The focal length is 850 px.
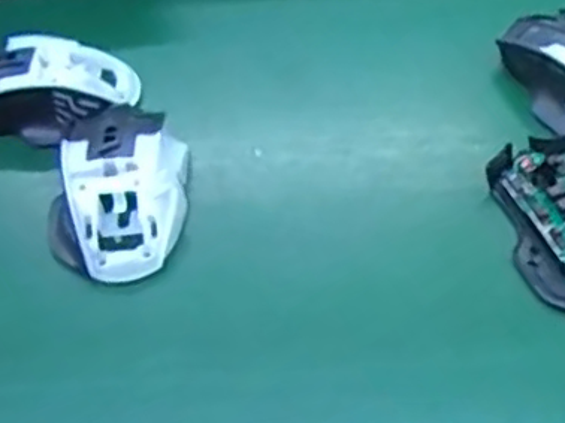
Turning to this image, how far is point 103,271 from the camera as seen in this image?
44.5 centimetres

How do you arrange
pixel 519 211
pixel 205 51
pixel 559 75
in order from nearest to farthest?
pixel 519 211
pixel 559 75
pixel 205 51

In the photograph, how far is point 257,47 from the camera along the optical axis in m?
0.564

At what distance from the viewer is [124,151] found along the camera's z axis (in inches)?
18.11

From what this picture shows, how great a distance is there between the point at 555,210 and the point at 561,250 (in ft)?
0.077

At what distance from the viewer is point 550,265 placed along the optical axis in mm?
429

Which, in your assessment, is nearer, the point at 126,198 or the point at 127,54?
the point at 126,198

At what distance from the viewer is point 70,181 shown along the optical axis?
1.484 feet

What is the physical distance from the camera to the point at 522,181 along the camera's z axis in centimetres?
45.3

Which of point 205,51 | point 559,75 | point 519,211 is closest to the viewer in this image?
point 519,211

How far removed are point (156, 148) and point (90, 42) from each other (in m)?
0.152

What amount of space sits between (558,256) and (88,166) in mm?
250

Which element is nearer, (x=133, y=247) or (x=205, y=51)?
(x=133, y=247)

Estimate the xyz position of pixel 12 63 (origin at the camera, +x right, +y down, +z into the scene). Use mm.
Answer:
(-164, -90, 522)

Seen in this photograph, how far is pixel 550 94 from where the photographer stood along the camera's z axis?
1.639ft

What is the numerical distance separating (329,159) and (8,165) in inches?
7.58

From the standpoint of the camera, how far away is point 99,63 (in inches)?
21.53

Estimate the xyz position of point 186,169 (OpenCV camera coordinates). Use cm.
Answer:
(-5.5, -2.4, 48.9)

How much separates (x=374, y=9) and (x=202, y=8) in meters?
0.120

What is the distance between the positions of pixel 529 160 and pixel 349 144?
4.27 inches

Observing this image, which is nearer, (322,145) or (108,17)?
(322,145)

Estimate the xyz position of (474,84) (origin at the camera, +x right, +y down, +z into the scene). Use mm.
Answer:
(121, -80, 531)

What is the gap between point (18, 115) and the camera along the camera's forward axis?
51.1 centimetres
